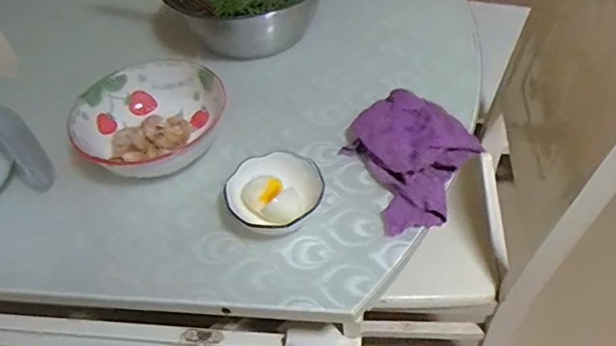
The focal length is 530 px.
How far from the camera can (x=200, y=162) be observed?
2.081 ft

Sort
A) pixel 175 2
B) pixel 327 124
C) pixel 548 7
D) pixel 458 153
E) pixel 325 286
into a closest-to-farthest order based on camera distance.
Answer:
pixel 325 286, pixel 458 153, pixel 327 124, pixel 175 2, pixel 548 7

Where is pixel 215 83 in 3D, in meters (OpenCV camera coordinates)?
(-0.114, -0.111, 0.657)

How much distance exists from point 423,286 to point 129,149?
556mm

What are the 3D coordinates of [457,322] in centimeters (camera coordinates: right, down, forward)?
(27.3, 27.1, 97.0)

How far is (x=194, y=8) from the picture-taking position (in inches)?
30.48

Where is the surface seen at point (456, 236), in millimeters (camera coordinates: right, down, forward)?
(267, 115, 959)

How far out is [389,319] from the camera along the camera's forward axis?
0.952 metres

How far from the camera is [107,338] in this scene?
615 millimetres

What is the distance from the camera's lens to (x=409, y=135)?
60.4cm

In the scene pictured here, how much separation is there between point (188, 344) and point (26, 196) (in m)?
0.251

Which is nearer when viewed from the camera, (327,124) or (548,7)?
(327,124)

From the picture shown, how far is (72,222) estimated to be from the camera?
597 mm

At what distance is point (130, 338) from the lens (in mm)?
614

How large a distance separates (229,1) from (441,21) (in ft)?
1.026

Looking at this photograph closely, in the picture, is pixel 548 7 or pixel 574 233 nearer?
pixel 574 233

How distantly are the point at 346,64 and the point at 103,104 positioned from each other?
0.323m

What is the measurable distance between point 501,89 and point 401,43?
336 mm

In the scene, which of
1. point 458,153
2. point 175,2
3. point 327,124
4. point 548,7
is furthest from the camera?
point 548,7

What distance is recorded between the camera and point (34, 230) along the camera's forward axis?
589 mm

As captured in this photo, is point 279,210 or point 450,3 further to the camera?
point 450,3

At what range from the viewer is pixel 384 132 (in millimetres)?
614

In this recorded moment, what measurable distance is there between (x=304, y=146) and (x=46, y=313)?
1.209ft
